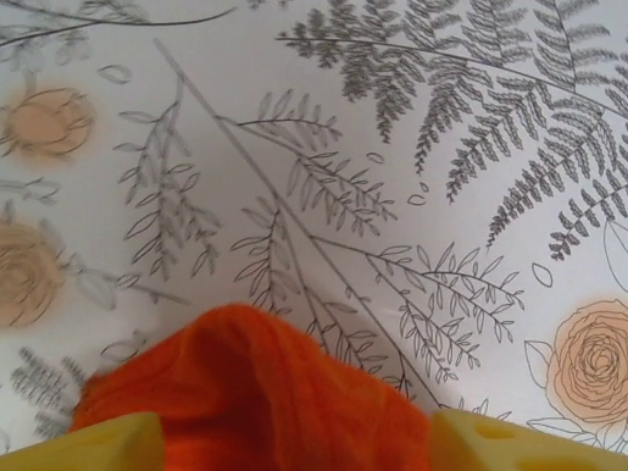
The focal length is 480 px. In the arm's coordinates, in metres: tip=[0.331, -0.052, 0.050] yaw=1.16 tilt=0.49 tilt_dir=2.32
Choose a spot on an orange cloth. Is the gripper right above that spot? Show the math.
Orange cloth: at (295, 452)
Where the gripper would land: (290, 422)
Error right in the image: about 0.001 m
Error up in the image: about -0.005 m
Image right, in the arm's axes = (cos(yaw), sin(yaw)) = (cos(1.16), sin(1.16)) = (0.399, 0.917)
Image up, in the arm's axes = (-sin(yaw), cos(yaw)) = (-0.917, 0.399)
Move = error right * image right + error up * image up = 0.001 * (0.399, 0.917) + (-0.005) * (-0.917, 0.399) = (0.005, -0.001) m
New position = tip + move = (0.331, -0.052) + (0.005, -0.001) = (0.336, -0.053) m
Length of the move = sqrt(0.005^2 + (-0.001)^2) = 0.005 m
Lined up (within 0.02 m)? 0.005 < 0.02, so yes
